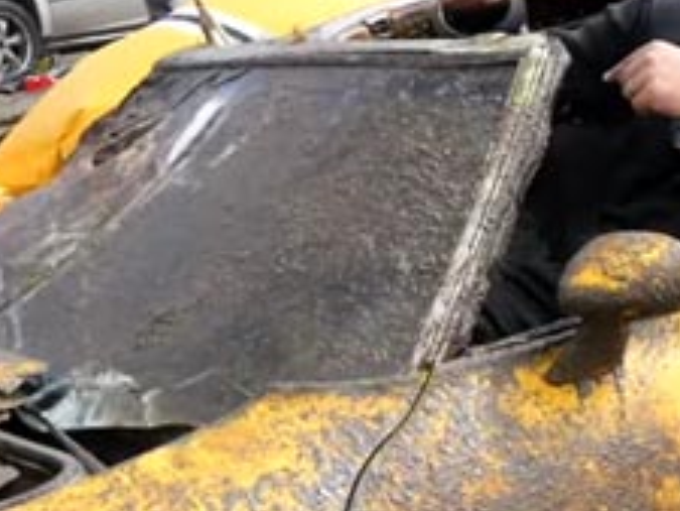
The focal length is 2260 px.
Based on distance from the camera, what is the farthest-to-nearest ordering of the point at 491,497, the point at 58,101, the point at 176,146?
1. the point at 58,101
2. the point at 176,146
3. the point at 491,497

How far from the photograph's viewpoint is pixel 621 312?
326 centimetres

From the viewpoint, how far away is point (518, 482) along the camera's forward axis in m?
3.28

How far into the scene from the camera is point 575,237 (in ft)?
13.0

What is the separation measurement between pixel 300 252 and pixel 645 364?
596mm

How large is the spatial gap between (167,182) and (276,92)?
0.26 m

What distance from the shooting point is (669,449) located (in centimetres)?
340

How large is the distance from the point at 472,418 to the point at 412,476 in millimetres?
136

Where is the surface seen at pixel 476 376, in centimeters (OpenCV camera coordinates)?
(20, 18, 335)

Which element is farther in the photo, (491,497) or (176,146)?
(176,146)

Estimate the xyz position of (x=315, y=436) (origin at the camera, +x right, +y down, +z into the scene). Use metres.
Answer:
(-0.03, 0.26, 3.25)

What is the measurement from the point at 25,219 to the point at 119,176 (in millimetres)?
196

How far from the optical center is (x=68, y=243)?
13.2ft

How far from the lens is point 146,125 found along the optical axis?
430cm

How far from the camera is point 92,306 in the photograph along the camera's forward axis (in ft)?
12.5

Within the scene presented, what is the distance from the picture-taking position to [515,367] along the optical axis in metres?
3.38

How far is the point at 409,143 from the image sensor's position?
3740mm

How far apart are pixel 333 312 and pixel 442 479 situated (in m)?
0.39

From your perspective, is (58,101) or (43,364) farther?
(58,101)

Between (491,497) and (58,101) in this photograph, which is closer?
(491,497)

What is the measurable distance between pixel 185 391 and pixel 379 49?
0.80 m

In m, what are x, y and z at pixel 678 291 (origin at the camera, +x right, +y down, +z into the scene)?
(0.49, 0.05, 3.26)

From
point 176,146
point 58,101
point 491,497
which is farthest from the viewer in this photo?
point 58,101
